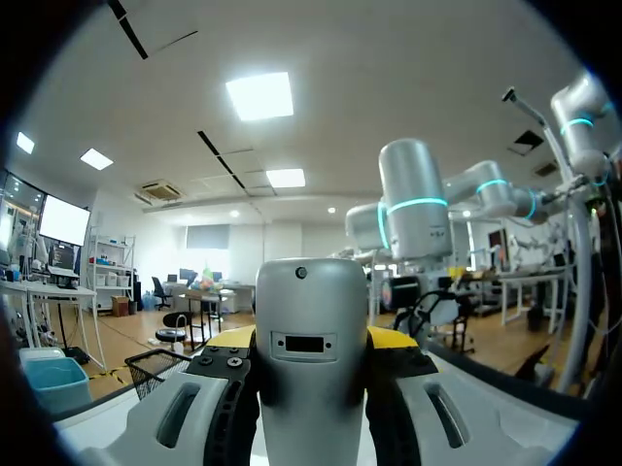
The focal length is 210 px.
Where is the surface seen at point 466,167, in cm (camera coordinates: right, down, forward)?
(260.6, -126.6, 271.8)

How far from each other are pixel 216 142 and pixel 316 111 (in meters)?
1.331

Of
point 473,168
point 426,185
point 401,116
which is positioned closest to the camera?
point 426,185

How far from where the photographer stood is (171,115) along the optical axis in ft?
5.003

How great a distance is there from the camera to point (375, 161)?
2.904 m

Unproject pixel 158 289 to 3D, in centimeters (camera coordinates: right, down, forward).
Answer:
(-388.3, 122.9, 390.3)

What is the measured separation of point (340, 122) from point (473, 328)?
344.3cm

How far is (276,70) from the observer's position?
1.314 metres

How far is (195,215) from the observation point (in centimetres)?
447.6

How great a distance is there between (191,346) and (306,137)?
114.11 inches

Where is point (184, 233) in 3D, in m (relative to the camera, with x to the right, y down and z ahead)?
(-3.853, -0.197, 5.149)

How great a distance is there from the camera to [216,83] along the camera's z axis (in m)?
1.327

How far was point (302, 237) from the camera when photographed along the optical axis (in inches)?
196.29

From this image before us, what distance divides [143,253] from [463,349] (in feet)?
20.836

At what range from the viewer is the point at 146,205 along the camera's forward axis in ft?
12.266

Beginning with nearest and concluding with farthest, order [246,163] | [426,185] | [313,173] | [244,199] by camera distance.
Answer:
[426,185]
[246,163]
[313,173]
[244,199]

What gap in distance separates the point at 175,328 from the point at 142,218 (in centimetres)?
424.5

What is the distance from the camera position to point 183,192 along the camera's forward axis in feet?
11.487

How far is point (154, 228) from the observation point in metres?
4.220

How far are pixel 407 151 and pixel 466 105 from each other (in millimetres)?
2361

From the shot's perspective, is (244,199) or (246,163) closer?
(246,163)

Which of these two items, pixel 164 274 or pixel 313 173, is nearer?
pixel 313 173

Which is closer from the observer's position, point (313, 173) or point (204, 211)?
point (313, 173)
